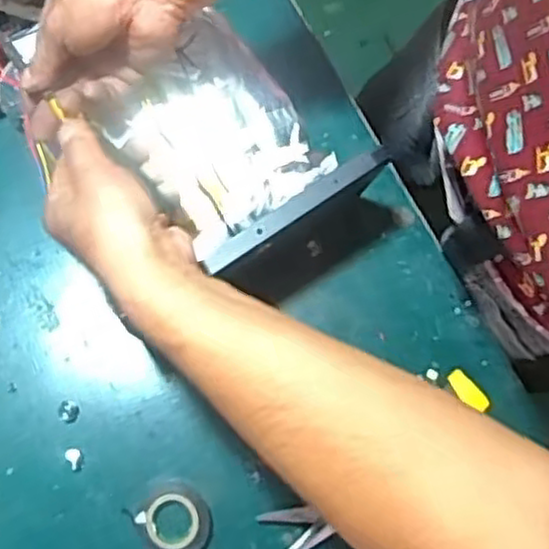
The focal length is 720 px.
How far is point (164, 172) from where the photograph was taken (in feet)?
1.791

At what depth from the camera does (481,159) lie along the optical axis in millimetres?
420

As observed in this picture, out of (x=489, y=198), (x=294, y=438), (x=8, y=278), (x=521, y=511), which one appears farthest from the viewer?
(x=8, y=278)

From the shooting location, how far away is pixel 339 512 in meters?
0.324

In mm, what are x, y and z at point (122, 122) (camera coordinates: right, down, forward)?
(-117, -117, 537)

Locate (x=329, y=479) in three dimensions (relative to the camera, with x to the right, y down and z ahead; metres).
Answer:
(0.023, 0.089, 0.326)

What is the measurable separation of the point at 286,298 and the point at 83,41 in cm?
29.0

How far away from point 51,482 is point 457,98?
1.424 feet

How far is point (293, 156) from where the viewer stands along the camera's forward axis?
1.885 feet

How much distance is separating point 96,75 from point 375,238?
0.954 feet

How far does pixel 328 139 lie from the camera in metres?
0.665

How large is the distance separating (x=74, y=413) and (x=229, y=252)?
225mm

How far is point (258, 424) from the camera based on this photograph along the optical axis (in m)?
0.352

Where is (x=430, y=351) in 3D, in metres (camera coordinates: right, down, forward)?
(0.132, 0.065, 0.646)

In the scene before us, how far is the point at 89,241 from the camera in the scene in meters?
0.413

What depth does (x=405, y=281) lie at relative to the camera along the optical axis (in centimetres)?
65.7

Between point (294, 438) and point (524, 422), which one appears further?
point (524, 422)

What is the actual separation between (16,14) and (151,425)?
36.7 cm

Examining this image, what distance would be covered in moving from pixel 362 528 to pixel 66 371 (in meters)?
0.366

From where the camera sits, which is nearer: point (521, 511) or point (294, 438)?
point (521, 511)

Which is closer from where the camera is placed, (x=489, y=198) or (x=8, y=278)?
(x=489, y=198)

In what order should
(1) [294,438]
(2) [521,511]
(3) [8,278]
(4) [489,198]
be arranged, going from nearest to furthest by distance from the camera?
(2) [521,511], (1) [294,438], (4) [489,198], (3) [8,278]

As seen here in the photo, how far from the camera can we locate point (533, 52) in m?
0.333
